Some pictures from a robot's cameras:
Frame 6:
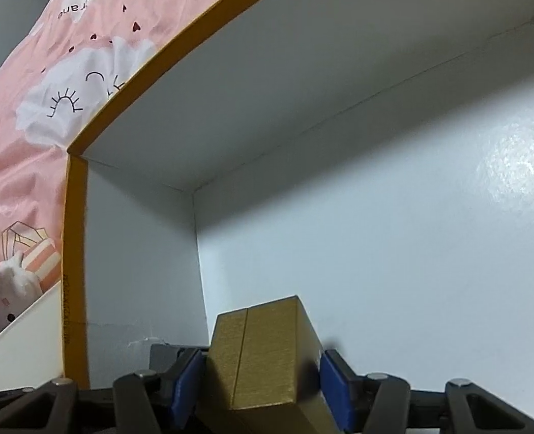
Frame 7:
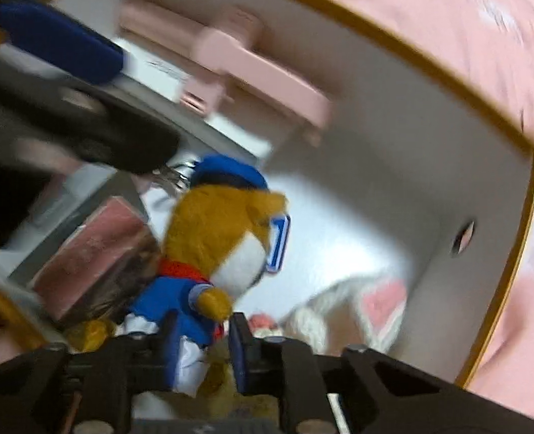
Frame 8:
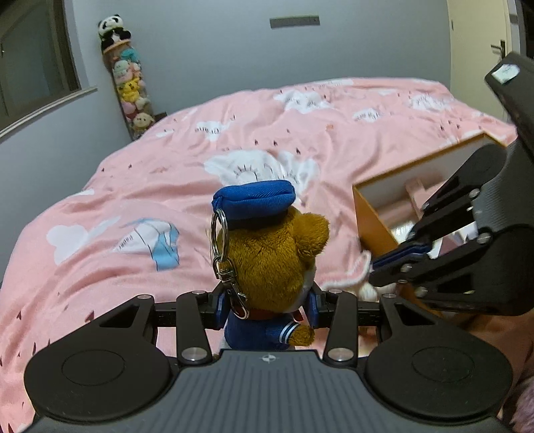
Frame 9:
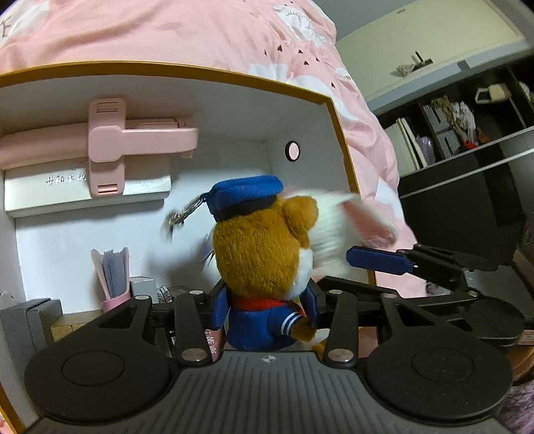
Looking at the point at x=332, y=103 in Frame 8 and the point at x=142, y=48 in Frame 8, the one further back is the point at x=142, y=48 in Frame 8.
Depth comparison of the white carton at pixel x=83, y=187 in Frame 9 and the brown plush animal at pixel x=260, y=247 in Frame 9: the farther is the white carton.
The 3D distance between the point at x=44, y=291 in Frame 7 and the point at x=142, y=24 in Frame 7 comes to 21.7 cm.
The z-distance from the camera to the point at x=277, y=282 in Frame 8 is 11.4 cm.
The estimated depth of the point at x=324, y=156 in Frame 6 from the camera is 24.4 cm.
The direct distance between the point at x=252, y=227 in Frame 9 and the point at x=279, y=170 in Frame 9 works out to 19.0 cm.
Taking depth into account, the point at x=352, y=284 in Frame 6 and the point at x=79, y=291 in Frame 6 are 16.0 cm apart.
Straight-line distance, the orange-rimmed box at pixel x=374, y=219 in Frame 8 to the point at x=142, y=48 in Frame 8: 247.5 cm.
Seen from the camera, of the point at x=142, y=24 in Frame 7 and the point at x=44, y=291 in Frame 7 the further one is the point at x=142, y=24 in Frame 7.
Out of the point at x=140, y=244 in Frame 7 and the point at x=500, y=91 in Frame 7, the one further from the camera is the point at x=500, y=91 in Frame 7.
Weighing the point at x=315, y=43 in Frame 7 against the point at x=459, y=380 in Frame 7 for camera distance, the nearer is the point at x=459, y=380 in Frame 7.
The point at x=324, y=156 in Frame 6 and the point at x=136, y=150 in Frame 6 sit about 12.7 cm from each other.
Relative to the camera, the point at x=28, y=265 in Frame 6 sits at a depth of 29.8 cm.
